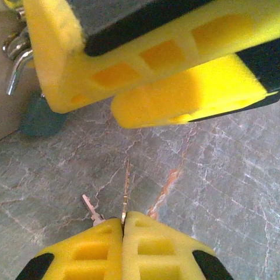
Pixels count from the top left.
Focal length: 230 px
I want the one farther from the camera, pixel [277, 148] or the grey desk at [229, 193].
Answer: Looking at pixel [277, 148] and the grey desk at [229, 193], the one further back is pixel [277, 148].
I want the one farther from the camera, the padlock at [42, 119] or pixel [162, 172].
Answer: Looking at the padlock at [42, 119] and pixel [162, 172], the one further back is pixel [162, 172].
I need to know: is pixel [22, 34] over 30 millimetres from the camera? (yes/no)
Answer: yes
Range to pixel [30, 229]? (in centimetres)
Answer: The z-distance from the camera to pixel [30, 229] is 10.0 centimetres.
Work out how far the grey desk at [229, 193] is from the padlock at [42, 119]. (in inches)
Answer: Straight-line distance, the grey desk at [229, 193] to the padlock at [42, 119]: 4.8 inches.
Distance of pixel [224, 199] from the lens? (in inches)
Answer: From the lens, pixel [224, 199] is about 5.8 inches away.
